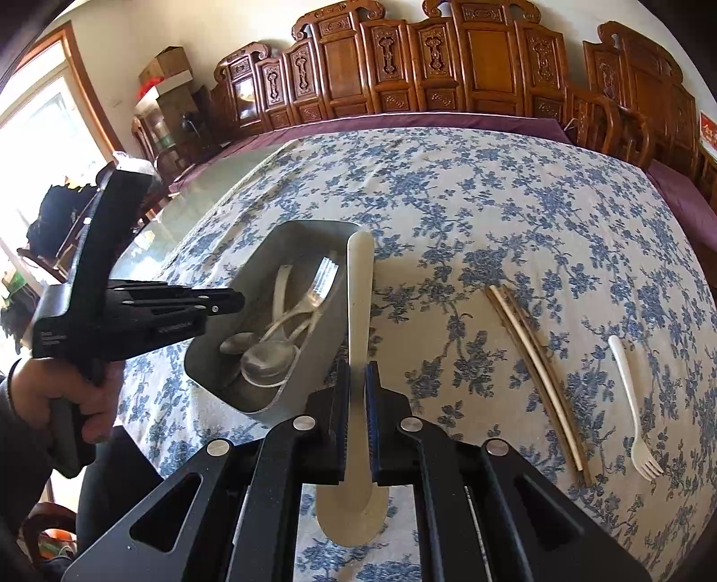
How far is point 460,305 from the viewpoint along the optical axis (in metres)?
0.252

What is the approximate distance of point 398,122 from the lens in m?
0.937

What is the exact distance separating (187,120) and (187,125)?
0.040 metres

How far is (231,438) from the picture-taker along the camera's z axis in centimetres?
22.0

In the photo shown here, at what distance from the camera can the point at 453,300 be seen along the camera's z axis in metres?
0.258

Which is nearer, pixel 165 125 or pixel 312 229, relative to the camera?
pixel 312 229

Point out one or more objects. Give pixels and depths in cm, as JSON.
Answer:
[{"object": "white spoon", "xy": [358, 295], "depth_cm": 13.7}, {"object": "blue-flowered tablecloth", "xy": [493, 214], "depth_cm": 31.9}]

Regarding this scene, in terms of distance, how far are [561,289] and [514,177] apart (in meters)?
0.237

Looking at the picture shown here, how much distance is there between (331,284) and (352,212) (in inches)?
6.40

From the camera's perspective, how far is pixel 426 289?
273mm

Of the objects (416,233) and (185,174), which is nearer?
(416,233)

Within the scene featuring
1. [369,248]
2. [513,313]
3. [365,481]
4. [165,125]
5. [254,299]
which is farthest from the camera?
[165,125]

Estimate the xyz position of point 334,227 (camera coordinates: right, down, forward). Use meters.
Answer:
(-0.024, -0.083, 0.297)

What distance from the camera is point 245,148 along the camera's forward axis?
1259 mm

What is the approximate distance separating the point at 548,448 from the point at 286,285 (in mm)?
295

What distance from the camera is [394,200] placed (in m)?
0.376

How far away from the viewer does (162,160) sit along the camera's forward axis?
124.5 centimetres

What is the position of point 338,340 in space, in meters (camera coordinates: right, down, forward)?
(-0.017, 0.035, 0.247)
